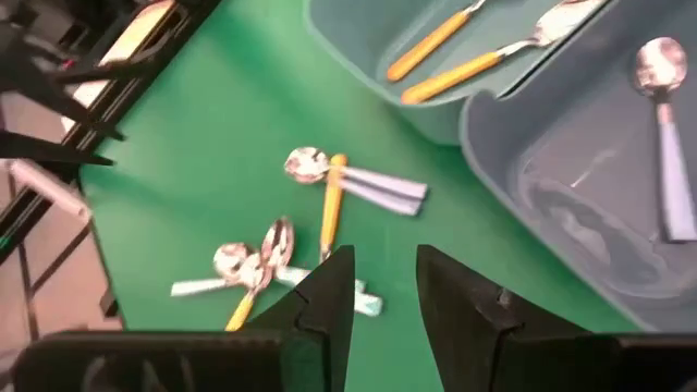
Using column numbers that increase to the right, is the column of the orange handle at x=412, y=58 the bigger number compared with the light blue handle at x=679, y=206?
A: yes
B: no
Answer: B
Compared with the light blue handle at x=679, y=206, does the orange handle at x=412, y=58 need the focus ring turned more toward minimum focus?
A: yes
B: no
Answer: B
If a pointer landed on the light blue handle at x=679, y=206 when it was meant for the orange handle at x=412, y=58, which direction would correct it, right or left?
A: right
B: left
Answer: B
